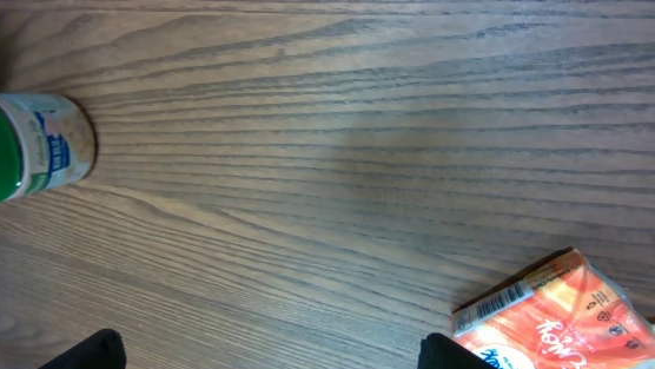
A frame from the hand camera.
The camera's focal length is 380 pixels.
Which direction, right or left, would the orange packet near [556, 330] need to go to end up on the other side of the jar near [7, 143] as seen by the camera?
a) right
b) left
b)
If you guide a person facing the camera toward the orange packet near [556, 330] by clock directions, with 12 straight ahead, is it closer to 9 o'clock or 3 o'clock?
a) 3 o'clock
b) 9 o'clock
b)
Tapping the jar on its right edge sends it which way, away from the centre or toward the centre of the image?
a) toward the centre
b) away from the centre
b)
Which is nearer to bumping into the top border of the picture: the jar or the orange packet near [556, 330]?
a) the orange packet
b) the jar
b)
